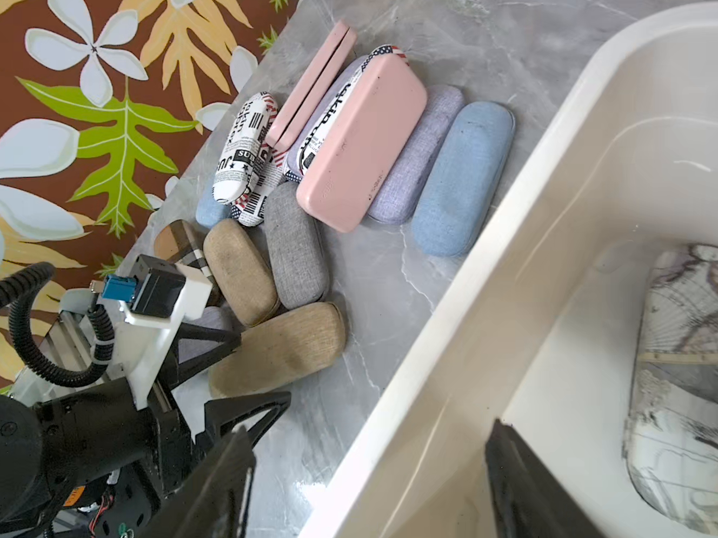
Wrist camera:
Query: As viewed from the wrist camera, by how much is the pink case at (357, 154) above or below the gripper's line?
Result: Aligning the fingers with the pink case at (357, 154), as seen in the wrist camera, takes a vertical move of 0.003 m up.
Query: how far is the pink case at (357, 154) in front of gripper along the direction its pointing
Result: To be level with the pink case at (357, 154), the gripper must still advance 0.291 m.
Query: How far up or down in the gripper frame must the TCP shift to be aligned with the storage tub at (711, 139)?
Result: On the wrist cam picture, the storage tub is away from where the fingers aim, vertically, by 0.049 m up.
Query: How far does the TCP still need to travel forward to reach the level of the light blue case at (451, 210)?
Result: Measured along the approach axis, the fingertips are short of the light blue case at (451, 210) by 0.257 m.
